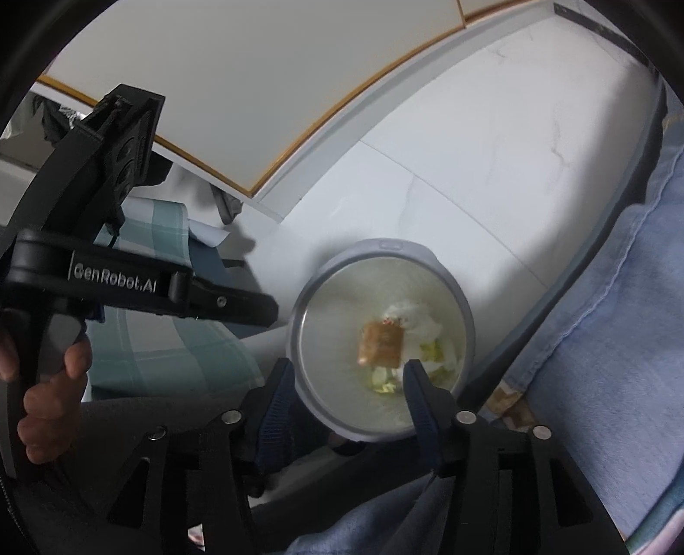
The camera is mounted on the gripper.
[request] How far apart are the tissues at pixel x=412, y=320 and the spot at x=486, y=338 in real space, point to point (meters)? Round it.
[reply] 0.16 meters
[request] The tissues at pixel x=412, y=320 is how far from the camera (meters)? Round it.
[reply] 0.38 meters
[request] Along the viewing direction, how far away is the spot at x=428, y=445 (meters)? Round it.
[reply] 0.07 meters
[request] How far is the spot at x=274, y=295 from where the picture was taken (meters)? Round it.
[reply] 0.64 meters
[request] Depth estimate for the spot at x=399, y=224, please. Give it in meters. Round it.
[reply] 0.54 meters
[request] Which is farther out, the spot at x=138, y=357 or the spot at x=410, y=339?
[reply] the spot at x=410, y=339
[request] Work out how far the spot at x=518, y=194 is from the camera's viewpoint. Give it in meters. Round it.
[reply] 0.44 meters
